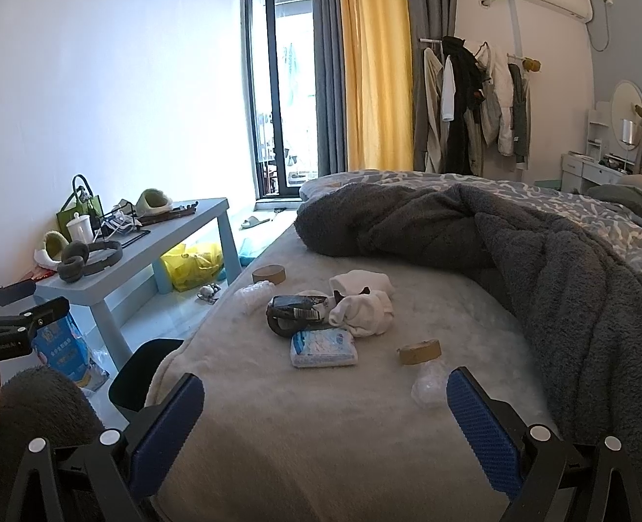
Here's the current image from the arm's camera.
<question>Which has more distance from the camera: the spot at pixel 287,174 or the spot at pixel 363,149?</question>
<answer>spot at pixel 287,174</answer>
<question>Which has more distance from the camera: the spot at pixel 263,505 or the spot at pixel 118,180?</question>
<answer>spot at pixel 118,180</answer>
<question>Which has more distance from the camera: the spot at pixel 442,176 or the spot at pixel 303,430?</question>
<answer>spot at pixel 442,176</answer>
<question>distance from the spot at pixel 118,180 to the spot at pixel 363,149 (millimeters)? Roughly is fine.</question>
<answer>1568</answer>
<question>Give an estimate of the distance between the spot at pixel 442,176 and the spot at pixel 287,174. [millimeters] Roughly is fine.</question>
<answer>1718</answer>
<question>Compute the depth of the spot at pixel 177,331 in camera coordinates. [millimeters] Roughly is fine.</question>
<answer>1113</answer>
